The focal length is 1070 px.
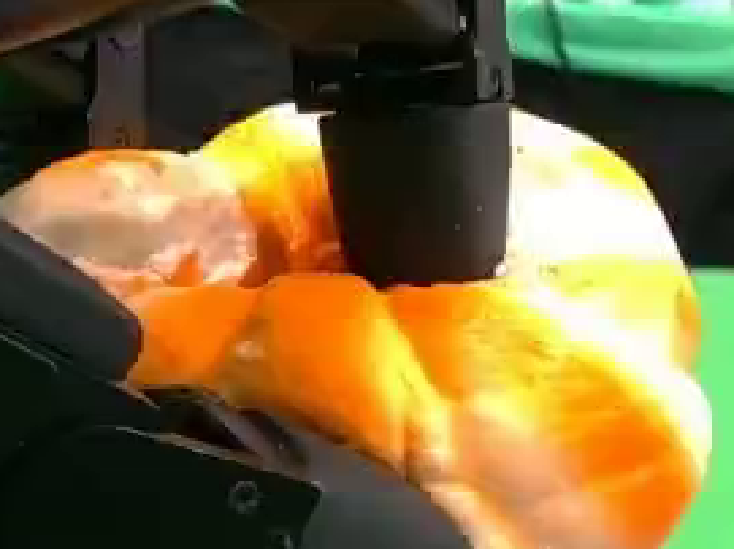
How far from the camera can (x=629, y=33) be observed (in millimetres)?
822

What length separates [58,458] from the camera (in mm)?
91

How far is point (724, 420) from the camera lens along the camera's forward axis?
1.326 feet

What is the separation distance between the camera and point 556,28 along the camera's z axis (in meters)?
0.810

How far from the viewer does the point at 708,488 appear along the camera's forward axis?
1.184ft
